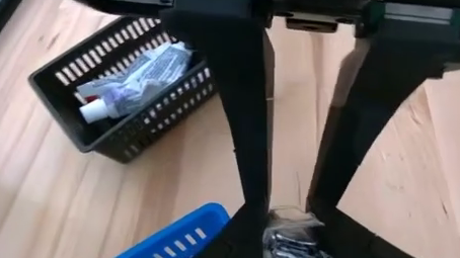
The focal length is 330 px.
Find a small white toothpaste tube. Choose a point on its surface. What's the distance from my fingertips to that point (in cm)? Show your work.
Where the fingertips would meet: at (287, 213), depth ≈ 11.0 cm
Small white toothpaste tube: at (125, 97), depth ≈ 28.8 cm
Ahead = object depth - fingertip depth = 28.8 - 11.0 = 17.8 cm
Right of the fingertips ≈ -12.6 cm
Down from the fingertips ≈ -7.0 cm
Total distance = √(ahead² + right² + down²) = √(17.8² + (-12.6)² + (-7.0)²) = 22.9 cm
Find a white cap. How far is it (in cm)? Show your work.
Location: (95, 110)
Opposite edges: (84, 117), (106, 106)
Size in the image = √((106 - 84)² + (117 - 106)²) = 25 px
Real size ≈ 2.1 cm
Distance = focal length × real size / size in the image = 330 × 2.1 / 25 = 27.7 cm
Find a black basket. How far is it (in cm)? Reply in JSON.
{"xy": [118, 138], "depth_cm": 24.7}
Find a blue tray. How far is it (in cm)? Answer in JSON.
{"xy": [156, 257], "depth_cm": 19.4}
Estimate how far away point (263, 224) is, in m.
0.084
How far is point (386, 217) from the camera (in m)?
0.231
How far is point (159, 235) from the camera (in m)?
0.186
